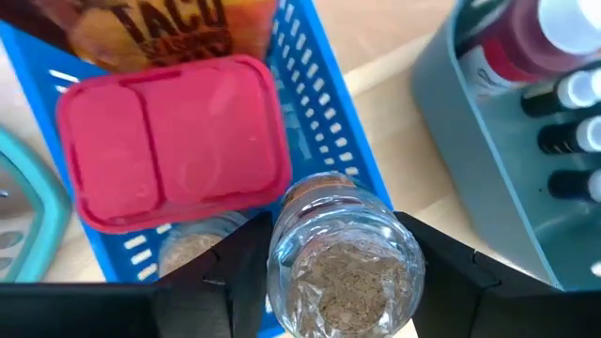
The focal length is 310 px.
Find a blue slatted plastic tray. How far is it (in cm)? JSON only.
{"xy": [326, 136], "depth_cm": 14.8}
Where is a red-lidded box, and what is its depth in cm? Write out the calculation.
Pixel: (174, 130)
Opposite edges: (67, 163), (283, 123)
Apparent size = sqrt((283 - 67)**2 + (163 - 123)**2) = 220 px
Real size ~ 6.5 cm
Depth = focal length * real size / apparent size = 310 * 6.5 / 220 = 9.2 cm
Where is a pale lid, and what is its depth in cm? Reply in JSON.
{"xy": [568, 17], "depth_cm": 9.4}
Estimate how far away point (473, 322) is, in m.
0.060
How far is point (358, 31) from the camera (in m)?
0.182
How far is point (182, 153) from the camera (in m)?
0.091
